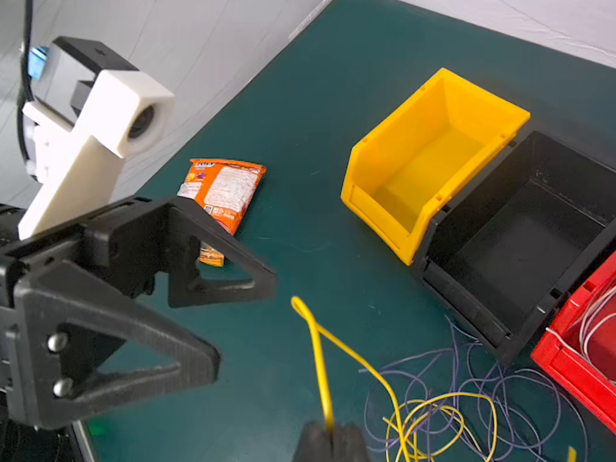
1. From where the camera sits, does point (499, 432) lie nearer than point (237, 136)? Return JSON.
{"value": true}
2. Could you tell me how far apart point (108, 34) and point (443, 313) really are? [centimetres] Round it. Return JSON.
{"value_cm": 57}
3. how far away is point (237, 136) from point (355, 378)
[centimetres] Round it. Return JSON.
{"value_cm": 42}
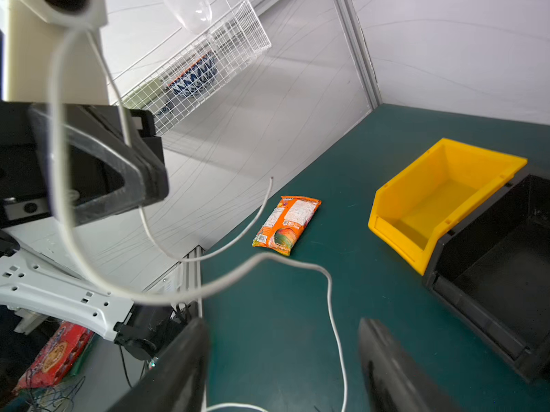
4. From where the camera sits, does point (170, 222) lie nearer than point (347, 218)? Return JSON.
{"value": false}
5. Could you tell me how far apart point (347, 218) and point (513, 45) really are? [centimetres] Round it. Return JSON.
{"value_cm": 41}
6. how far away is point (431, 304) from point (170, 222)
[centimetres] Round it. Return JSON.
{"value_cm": 66}
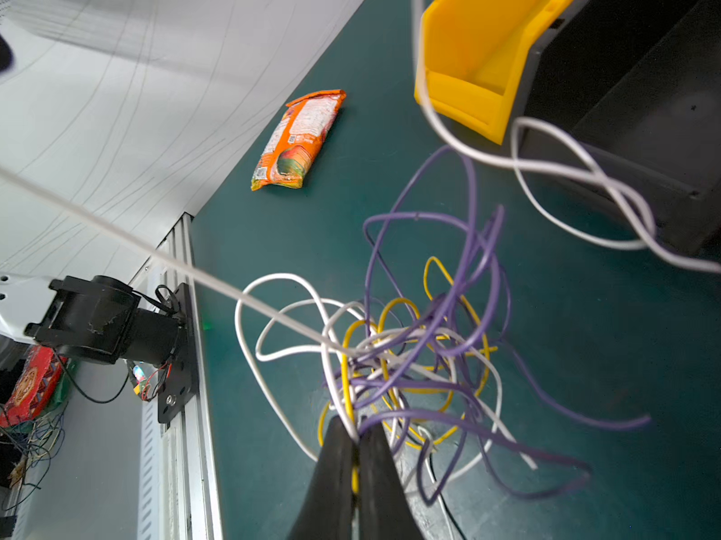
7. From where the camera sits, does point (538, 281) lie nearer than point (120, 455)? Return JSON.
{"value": true}
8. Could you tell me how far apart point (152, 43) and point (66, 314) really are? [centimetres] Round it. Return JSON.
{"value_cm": 42}
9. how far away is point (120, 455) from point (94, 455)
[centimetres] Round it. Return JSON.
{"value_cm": 8}
